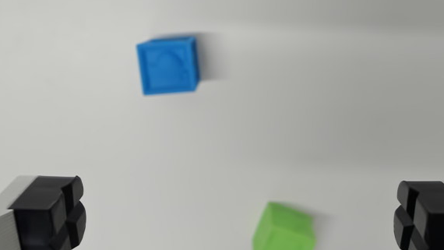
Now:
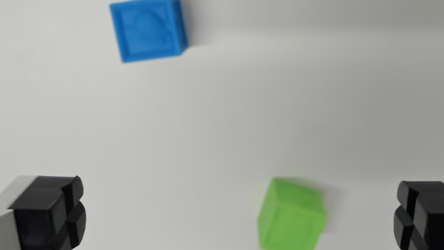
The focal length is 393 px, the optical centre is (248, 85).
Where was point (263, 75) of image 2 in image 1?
[265, 109]
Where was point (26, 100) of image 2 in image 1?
[51, 120]
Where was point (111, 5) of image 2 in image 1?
[137, 46]
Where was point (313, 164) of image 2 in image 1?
[305, 192]
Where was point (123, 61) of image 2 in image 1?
[144, 94]
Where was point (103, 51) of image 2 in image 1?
[124, 81]
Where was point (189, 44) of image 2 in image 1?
[201, 79]
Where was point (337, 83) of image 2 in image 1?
[331, 121]
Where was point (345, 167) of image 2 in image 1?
[334, 195]
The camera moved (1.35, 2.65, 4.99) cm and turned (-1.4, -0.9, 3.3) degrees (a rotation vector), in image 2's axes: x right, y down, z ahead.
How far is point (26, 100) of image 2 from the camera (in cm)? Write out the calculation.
Match in image 1: (51, 120)
Lens distortion: small
With the camera's turn undone = (51, 120) rotated by (1.4, 0.9, -3.3) degrees = (61, 121)
Disparity in x = 61 - 26 = 35 px
Pixels from centre = 61 - 248 = -187 px
Depth = (focal length * move right - pixels from centre * move ahead) / disparity = (393 * 1.35 - (-187) * 4.99) / 35 = (530.55 - (-933.13)) / 35 = 1463.68 / 35 = 41.8 cm
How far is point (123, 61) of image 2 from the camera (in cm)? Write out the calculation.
Match in image 1: (144, 94)
Lens distortion: small
With the camera's turn undone = (144, 94) rotated by (1.4, 0.9, -3.3) degrees = (151, 90)
Disparity in y = 90 - 61 = 29 px
Pixels from centre = 90 - 85 = 5 px
Depth = (focal length * move down - pixels from centre * move ahead) / disparity = (393 * 2.65 - 5 * 4.99) / 29 = (1041.45 - 24.95) / 29 = 1016.5 / 29 = 35.1 cm
